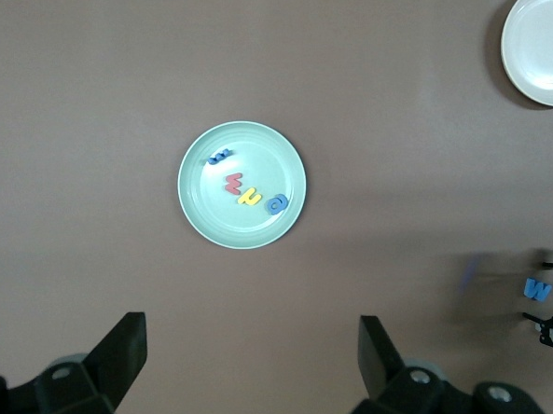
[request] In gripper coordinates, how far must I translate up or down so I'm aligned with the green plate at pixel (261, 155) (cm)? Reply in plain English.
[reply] Go 9.2 cm up.
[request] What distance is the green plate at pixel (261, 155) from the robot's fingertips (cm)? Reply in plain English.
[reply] I'd put it at 43.3 cm.
